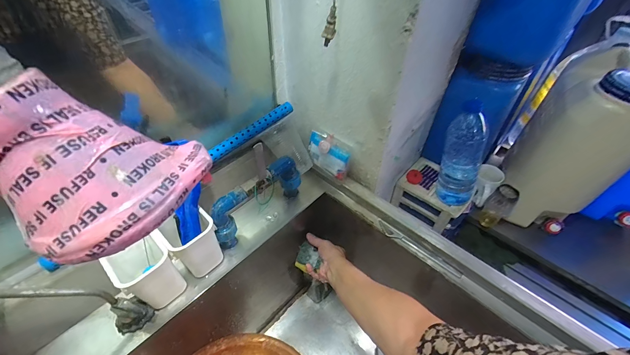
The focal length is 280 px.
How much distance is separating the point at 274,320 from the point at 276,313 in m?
0.021

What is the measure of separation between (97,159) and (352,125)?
491 millimetres

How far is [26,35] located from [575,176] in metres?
1.578

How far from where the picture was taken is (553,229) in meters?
0.793

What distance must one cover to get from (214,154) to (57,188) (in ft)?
1.508

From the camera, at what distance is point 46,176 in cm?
8.3

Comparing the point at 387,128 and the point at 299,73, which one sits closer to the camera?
the point at 387,128

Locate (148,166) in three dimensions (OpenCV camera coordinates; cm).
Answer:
(-6.0, -0.4, 10.0)

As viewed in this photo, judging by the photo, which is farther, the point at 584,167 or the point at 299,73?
the point at 584,167

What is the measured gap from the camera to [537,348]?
0.788ft

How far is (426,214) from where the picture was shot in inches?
28.68

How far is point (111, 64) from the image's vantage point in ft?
2.551

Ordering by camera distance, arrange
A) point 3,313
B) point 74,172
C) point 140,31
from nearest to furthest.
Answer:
point 74,172, point 3,313, point 140,31

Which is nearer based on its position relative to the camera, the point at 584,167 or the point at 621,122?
the point at 621,122

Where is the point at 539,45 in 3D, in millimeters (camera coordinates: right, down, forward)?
(481, -282, 594)

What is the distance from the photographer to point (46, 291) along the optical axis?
1.071 feet

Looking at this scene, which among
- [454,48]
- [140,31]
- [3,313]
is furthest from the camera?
[140,31]

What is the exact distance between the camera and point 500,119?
76.7 cm

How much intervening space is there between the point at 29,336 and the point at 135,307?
0.150 metres

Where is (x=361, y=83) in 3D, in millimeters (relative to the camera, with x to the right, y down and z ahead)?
(79, -161, 475)

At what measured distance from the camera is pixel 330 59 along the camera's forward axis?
19.47 inches

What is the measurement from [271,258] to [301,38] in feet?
2.102

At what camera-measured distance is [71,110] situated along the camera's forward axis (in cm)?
9.0
